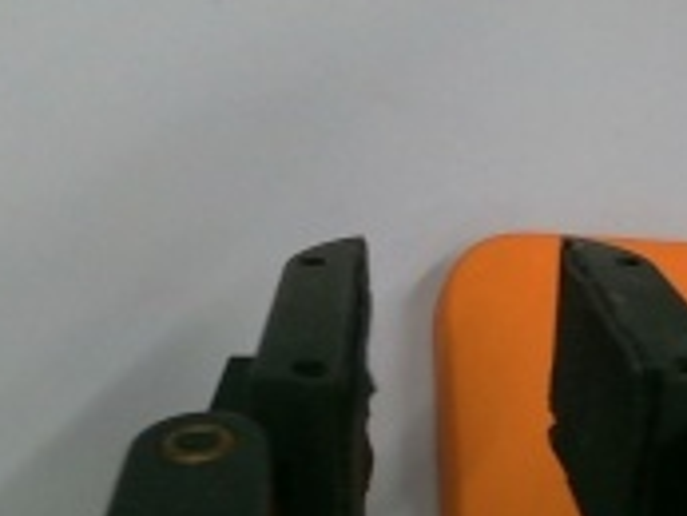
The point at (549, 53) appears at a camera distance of 178 mm.
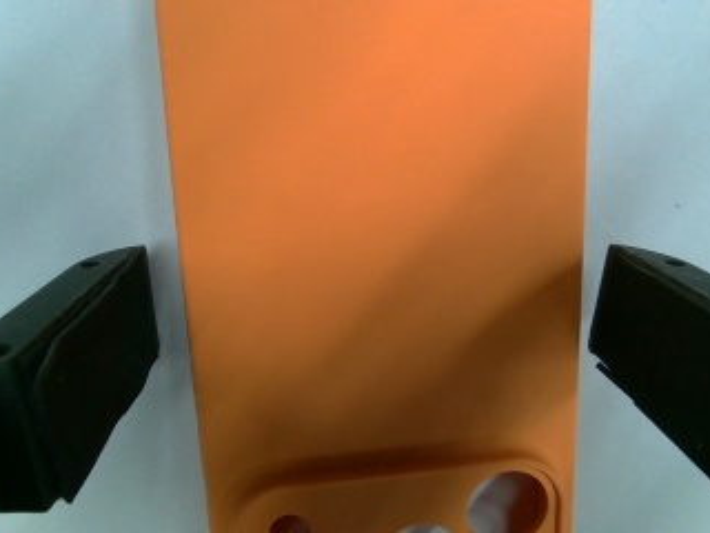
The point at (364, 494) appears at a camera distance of 88 mm.
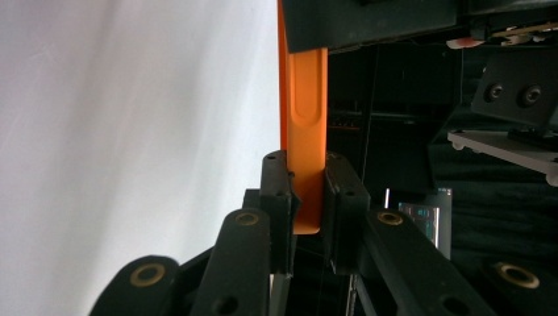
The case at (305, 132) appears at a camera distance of 87 mm.
